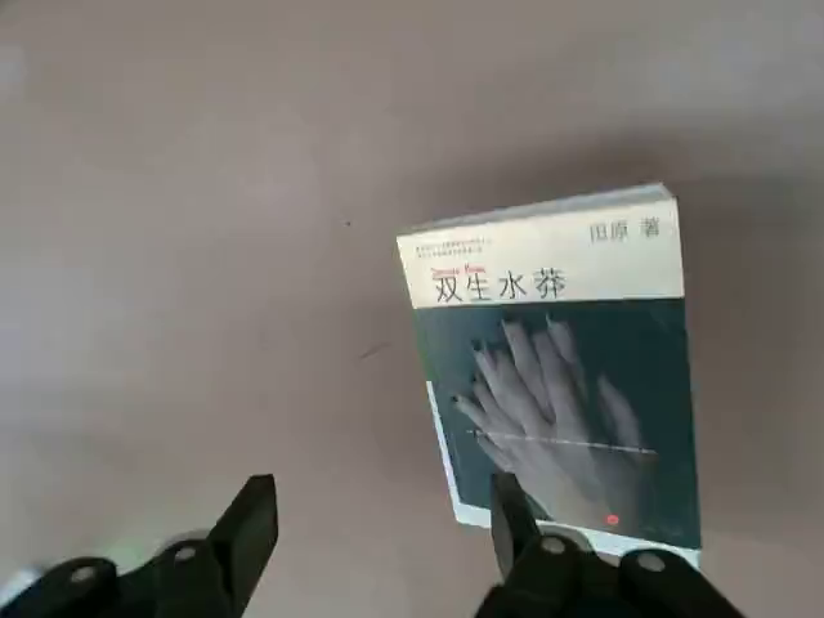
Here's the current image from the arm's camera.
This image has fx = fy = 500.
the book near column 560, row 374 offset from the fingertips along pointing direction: 6 inches
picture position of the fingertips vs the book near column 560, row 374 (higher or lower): lower
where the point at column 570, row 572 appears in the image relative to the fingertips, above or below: below
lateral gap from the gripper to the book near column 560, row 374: right: 4 inches
